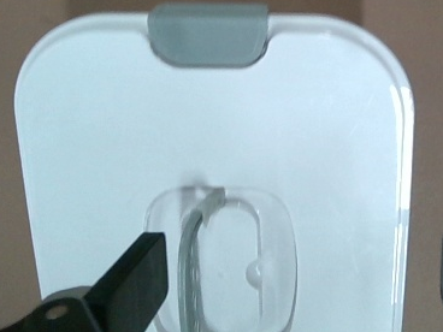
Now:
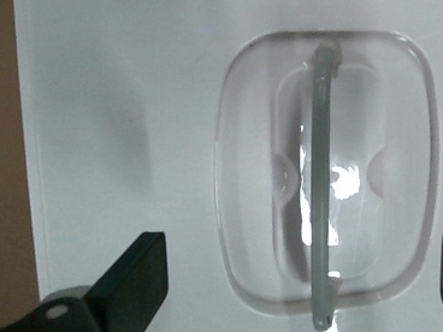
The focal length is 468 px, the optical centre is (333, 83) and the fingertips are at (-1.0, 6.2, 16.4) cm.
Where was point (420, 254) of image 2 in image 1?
[290, 324]
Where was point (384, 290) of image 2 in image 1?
out of view
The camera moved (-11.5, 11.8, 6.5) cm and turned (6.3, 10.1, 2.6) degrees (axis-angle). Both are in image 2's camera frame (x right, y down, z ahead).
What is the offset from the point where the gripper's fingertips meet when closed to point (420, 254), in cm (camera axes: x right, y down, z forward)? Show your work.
Match in image 1: (290, 324)
Lens distortion: small
Without the rotation = (290, 324) rotated by (-6.3, -10.1, -2.6) degrees = (212, 407)
Parallax in x = 212 - 420 = -208 px
Pixels from centre = 212 - 333 = -121 px
Depth = (focal length * move right - pixels from centre * move ahead) / parallax = (468 * (-11.5) - (-121) * 6.5) / (-208) = (-5382 - (-786.5)) / (-208) = -4595.5 / (-208) = 22.1 cm
Right of the camera = (x - centre x) * depth / focal length = (420 - 333) * 22.1 / 468 = 4.1 cm
Down from the camera = (y - centre y) * depth / focal length = (254 - 83) * 22.1 / 468 = 8.1 cm
Offset = (right, down, depth) - fingertips = (4.1, 8.1, 22.1) - (-1.0, 6.2, 16.4) = (5.1, 1.9, 5.7) cm
Between the fingers? no
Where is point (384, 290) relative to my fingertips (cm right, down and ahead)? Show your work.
Match in image 1: out of view, so can't triangulate
Estimated depth: about 21.7 cm
Right of the camera = (x - centre x) * depth / focal length = (384 - 333) * 21.7 / 468 = 2.4 cm
Down from the camera = (y - centre y) * depth / focal length = (290 - 83) * 21.7 / 468 = 9.6 cm
Offset = (right, down, depth) - fingertips = (2.4, 9.6, 21.7) - (-1.0, 6.2, 16.4) = (3.4, 3.4, 5.3) cm
Between the fingers? no
